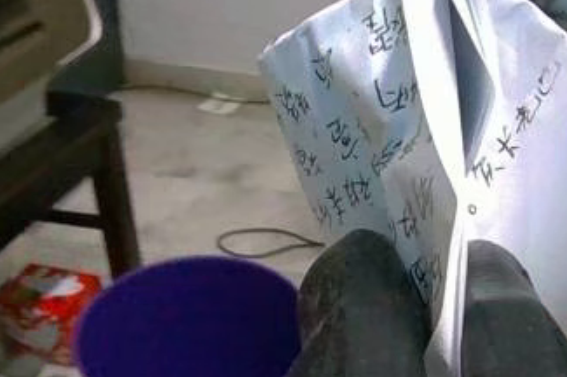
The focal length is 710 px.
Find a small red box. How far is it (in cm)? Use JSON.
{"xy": [39, 304], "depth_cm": 109.2}
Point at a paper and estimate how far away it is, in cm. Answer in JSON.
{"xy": [447, 117], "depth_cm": 8.6}
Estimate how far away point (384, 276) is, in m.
0.081
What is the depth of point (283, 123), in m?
0.117
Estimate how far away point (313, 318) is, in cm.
7.7
